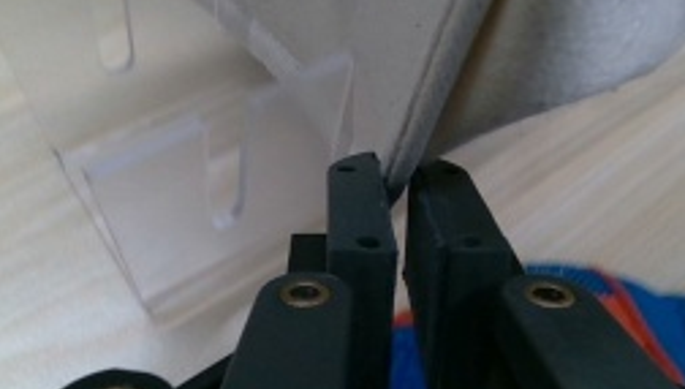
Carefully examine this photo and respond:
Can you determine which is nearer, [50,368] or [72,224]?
[50,368]

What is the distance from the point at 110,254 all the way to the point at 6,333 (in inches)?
1.35

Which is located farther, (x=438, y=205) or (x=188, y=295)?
(x=188, y=295)

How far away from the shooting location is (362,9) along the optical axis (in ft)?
0.414

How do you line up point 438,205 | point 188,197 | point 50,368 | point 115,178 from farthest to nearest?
point 50,368 → point 188,197 → point 115,178 → point 438,205

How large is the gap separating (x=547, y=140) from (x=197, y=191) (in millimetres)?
144

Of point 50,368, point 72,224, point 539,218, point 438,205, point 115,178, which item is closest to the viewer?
point 438,205

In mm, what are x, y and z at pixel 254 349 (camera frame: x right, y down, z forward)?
(-10, 17, 65)

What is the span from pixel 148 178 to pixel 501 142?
142 millimetres

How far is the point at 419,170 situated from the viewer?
4.70 inches

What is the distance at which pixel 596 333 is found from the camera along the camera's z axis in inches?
2.66

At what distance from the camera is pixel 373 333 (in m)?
0.084

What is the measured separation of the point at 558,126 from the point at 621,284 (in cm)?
7.9

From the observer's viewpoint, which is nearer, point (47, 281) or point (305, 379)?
point (305, 379)

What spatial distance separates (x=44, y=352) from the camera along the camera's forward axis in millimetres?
161

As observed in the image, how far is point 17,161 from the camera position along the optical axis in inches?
7.68

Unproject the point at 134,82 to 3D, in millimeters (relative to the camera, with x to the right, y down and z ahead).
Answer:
(-68, -36, 195)

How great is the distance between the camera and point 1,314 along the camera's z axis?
0.166 meters

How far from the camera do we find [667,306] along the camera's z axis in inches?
6.70

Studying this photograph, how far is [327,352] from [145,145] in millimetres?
70

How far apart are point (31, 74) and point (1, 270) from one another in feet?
0.188

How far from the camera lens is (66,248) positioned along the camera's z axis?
17.9cm

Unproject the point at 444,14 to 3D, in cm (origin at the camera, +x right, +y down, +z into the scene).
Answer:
(1.7, -2.9, 9.7)
